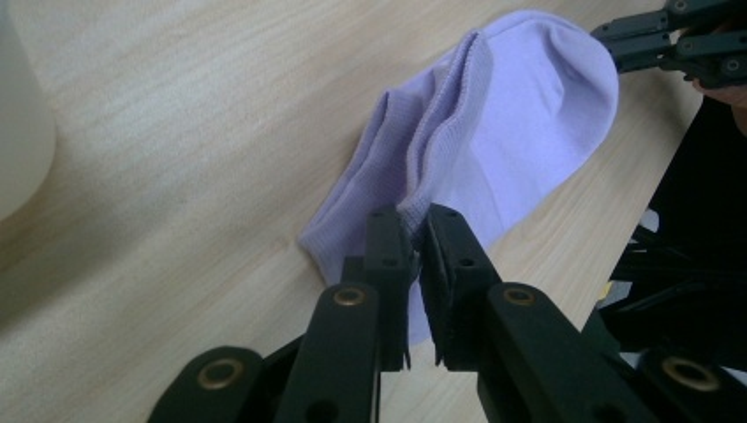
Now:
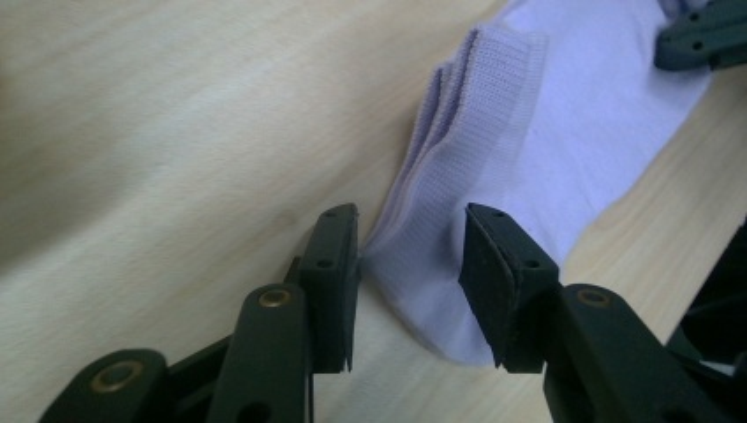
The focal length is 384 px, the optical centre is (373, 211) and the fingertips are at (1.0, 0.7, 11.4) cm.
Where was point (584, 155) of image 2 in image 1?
[495, 180]
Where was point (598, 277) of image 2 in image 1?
[527, 278]
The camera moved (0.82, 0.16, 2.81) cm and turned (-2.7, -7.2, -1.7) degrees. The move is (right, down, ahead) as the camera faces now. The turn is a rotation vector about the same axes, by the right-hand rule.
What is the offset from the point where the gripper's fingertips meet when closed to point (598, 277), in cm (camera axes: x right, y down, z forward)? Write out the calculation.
Match in image 1: (527, 278)
Lens distortion: small, but the point shifts too little to triangulate reliably
Estimated depth ~ 15.6 cm
Right of the camera = (x - centre x) * depth / focal length = (598 - 373) * 15.6 / 384 = 9.1 cm
Down from the camera = (y - centre y) * depth / focal length = (277 - 211) * 15.6 / 384 = 2.7 cm
Offset = (right, down, depth) - fingertips = (9.1, 2.7, 15.6) - (1.0, 0.7, 11.4) = (8.1, 2.0, 4.2) cm
Between the fingers? no
